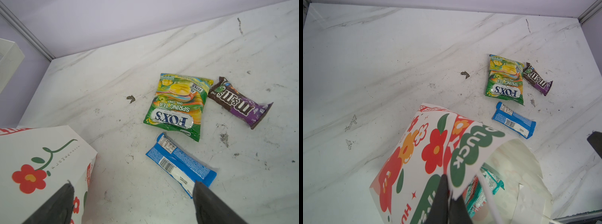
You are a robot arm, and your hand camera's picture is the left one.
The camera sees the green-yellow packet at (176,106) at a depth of 319mm.
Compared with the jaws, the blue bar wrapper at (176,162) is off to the right.
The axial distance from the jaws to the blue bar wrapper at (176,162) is 145mm.
